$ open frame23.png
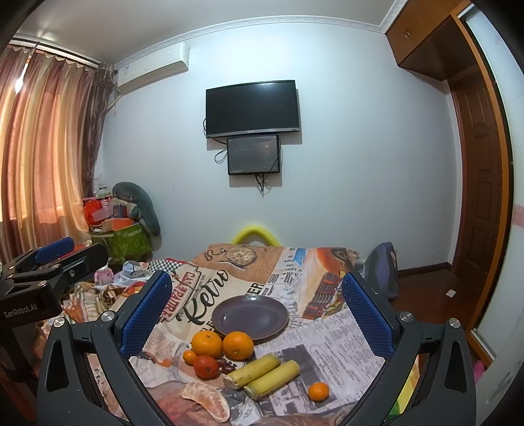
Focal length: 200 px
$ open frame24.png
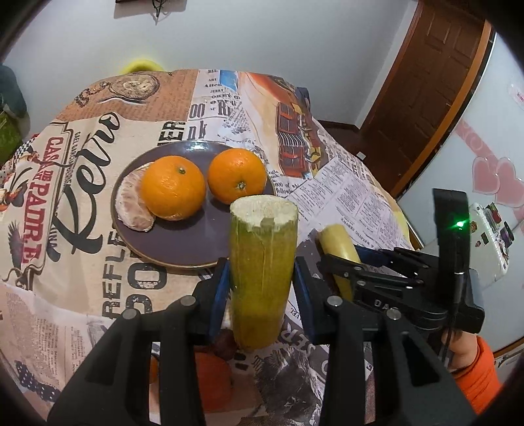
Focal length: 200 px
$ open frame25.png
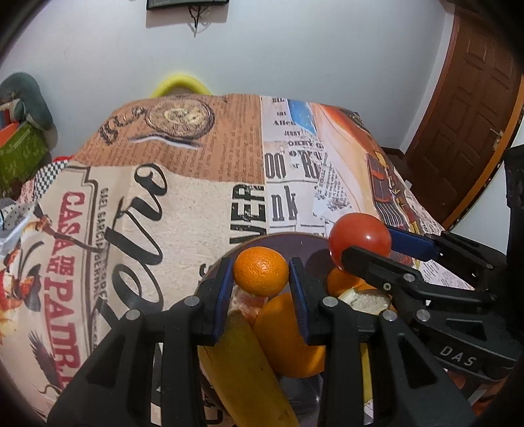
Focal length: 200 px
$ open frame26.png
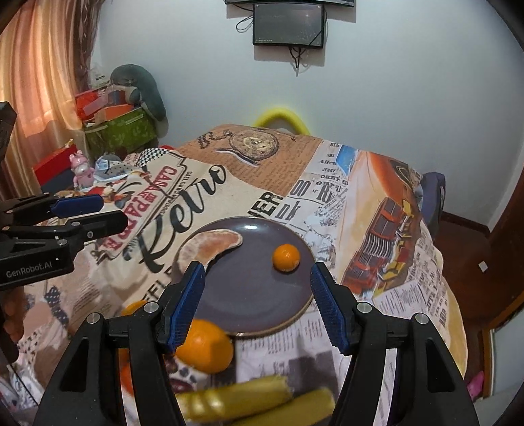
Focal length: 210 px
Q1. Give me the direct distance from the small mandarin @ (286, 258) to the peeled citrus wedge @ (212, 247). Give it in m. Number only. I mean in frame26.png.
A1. 0.10

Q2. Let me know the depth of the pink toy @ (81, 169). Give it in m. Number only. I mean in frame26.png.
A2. 0.65

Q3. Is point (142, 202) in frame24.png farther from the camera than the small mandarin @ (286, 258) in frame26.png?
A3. No.

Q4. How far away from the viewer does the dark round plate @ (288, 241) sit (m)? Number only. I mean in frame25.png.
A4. 0.20

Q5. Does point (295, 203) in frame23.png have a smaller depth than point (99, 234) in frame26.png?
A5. No.

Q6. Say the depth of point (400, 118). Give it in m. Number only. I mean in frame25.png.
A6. 1.43

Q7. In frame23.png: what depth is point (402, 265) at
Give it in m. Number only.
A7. 1.50

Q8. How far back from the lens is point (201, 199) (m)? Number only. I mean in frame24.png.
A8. 0.19

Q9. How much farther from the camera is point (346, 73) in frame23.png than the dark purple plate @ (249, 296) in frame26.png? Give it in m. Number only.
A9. 1.01

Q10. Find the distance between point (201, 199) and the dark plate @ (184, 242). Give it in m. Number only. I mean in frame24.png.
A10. 0.05

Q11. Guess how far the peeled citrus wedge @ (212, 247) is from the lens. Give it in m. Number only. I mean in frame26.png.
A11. 0.28

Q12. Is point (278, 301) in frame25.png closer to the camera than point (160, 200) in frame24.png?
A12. Yes.

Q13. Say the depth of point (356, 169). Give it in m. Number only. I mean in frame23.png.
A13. 1.42

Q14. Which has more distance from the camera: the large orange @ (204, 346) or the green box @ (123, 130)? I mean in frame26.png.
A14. green box

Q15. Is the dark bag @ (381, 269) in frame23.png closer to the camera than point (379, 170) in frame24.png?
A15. Yes.

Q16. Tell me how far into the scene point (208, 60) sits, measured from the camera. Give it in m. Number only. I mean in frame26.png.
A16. 1.06

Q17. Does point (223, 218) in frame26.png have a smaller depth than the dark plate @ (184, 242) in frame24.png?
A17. No.

